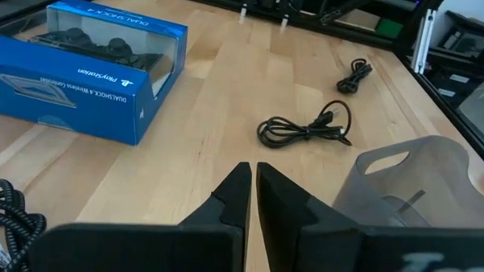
Fingertips to the blue box at column 74, row 67: how far, in inches?
8.6 inches
